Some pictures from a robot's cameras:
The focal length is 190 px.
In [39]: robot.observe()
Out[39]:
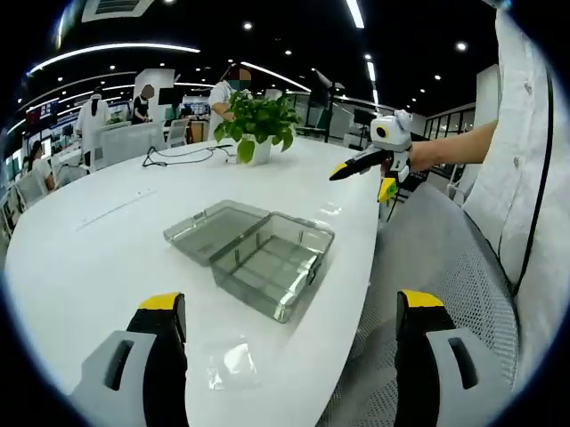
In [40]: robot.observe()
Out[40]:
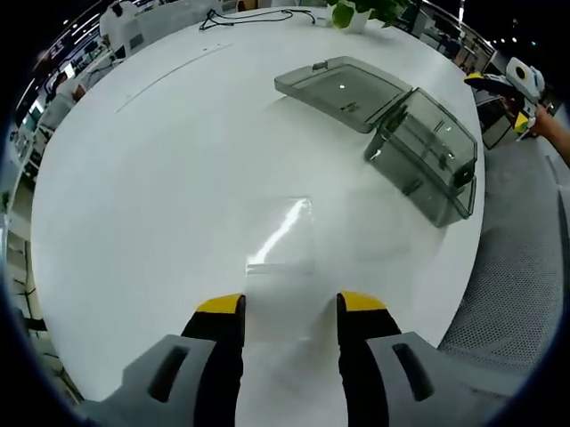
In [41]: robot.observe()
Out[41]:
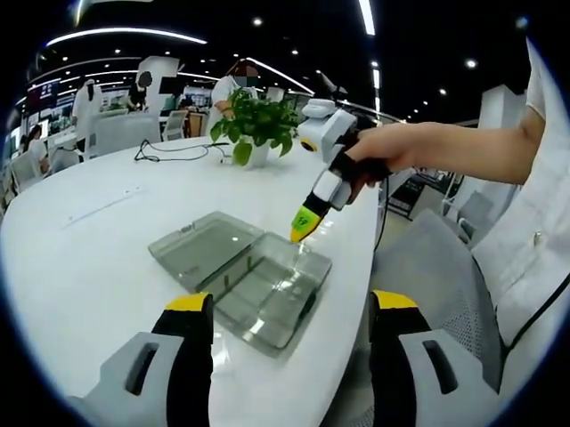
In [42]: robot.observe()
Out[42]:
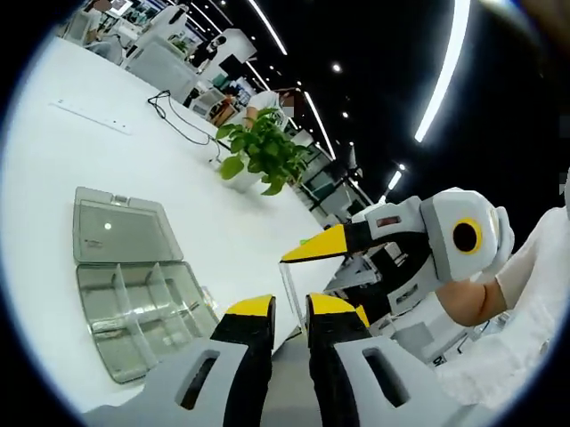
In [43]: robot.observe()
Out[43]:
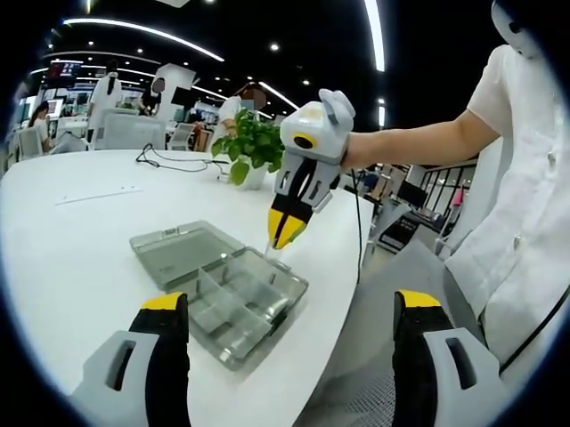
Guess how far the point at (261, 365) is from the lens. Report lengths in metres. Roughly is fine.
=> approximately 0.16 meters
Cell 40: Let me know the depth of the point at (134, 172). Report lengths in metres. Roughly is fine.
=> approximately 0.15 meters
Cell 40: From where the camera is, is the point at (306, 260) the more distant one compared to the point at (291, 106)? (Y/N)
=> N
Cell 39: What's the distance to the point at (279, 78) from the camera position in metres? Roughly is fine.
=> approximately 4.56 meters
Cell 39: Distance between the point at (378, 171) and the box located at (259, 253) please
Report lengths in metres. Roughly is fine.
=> approximately 0.98 meters
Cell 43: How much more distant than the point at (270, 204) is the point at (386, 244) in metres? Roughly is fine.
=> approximately 2.06 meters
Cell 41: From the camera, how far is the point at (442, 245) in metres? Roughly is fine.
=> approximately 0.22 meters
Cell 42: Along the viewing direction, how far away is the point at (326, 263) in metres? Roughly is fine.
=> approximately 1.00 meters
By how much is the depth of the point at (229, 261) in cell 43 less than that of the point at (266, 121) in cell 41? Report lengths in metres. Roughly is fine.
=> 0.34 meters
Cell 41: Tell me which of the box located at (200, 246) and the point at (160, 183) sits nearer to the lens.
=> the box located at (200, 246)
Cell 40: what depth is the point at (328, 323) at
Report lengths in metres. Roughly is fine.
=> approximately 0.12 meters
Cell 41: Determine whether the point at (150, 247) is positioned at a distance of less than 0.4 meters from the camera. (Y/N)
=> Y
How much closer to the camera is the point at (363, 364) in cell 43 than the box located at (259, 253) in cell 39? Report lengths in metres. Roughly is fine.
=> 0.13 meters
